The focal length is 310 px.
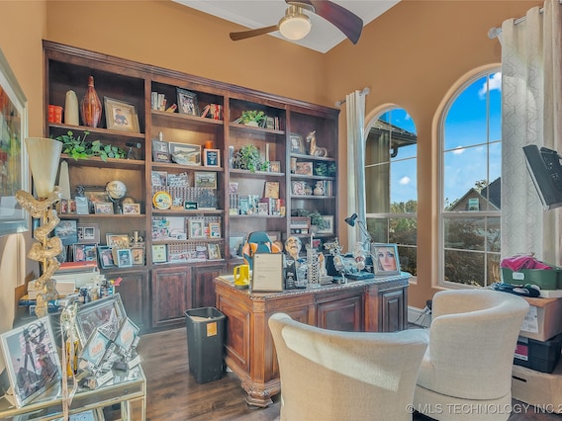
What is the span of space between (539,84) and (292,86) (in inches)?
121

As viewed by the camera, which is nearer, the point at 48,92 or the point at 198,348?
the point at 198,348

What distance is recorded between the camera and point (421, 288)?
12.2 feet

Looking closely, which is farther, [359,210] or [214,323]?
[359,210]

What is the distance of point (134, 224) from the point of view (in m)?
3.56

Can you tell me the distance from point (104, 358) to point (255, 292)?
0.99 metres

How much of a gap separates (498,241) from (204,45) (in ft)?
13.6

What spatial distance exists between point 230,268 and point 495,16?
3.88m

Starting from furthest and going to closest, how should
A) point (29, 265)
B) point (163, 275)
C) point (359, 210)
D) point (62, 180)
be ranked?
point (359, 210), point (163, 275), point (62, 180), point (29, 265)

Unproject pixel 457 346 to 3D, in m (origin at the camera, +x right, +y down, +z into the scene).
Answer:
(0.94, 0.73, 1.68)

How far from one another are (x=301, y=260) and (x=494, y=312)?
4.51ft

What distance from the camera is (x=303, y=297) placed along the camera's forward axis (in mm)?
2199

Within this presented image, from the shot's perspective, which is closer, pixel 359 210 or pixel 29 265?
pixel 29 265

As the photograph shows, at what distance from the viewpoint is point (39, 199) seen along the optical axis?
59.6 inches

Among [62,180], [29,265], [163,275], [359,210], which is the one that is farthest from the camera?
[359,210]

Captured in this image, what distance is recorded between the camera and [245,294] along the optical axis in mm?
2125

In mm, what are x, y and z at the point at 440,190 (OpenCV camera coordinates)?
(1829, -233, 3587)

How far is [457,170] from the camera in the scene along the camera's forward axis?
11.5 feet

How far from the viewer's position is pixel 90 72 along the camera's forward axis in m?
3.25

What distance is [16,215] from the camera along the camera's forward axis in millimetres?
1633

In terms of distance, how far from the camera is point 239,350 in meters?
2.24

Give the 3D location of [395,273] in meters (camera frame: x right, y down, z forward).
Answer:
(1.01, 0.56, 2.76)

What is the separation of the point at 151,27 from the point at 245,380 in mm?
3978
